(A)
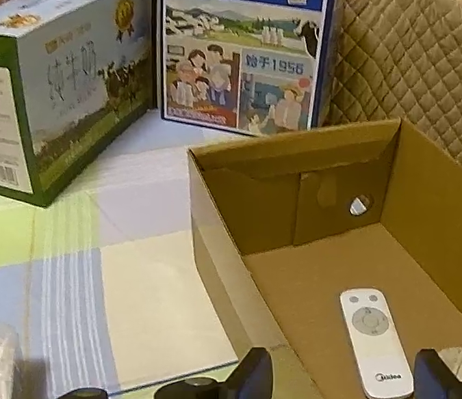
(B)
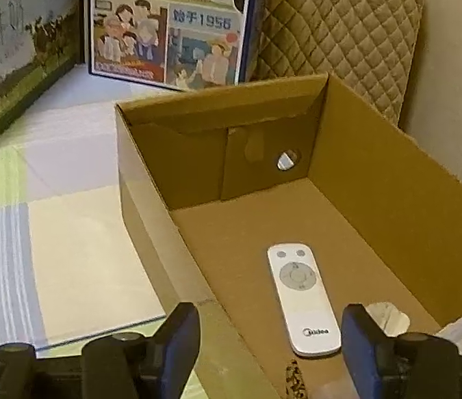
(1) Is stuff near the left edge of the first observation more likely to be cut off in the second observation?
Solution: yes
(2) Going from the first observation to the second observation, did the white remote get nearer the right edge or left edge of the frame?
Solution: left edge
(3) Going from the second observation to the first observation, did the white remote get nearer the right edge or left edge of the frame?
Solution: right edge
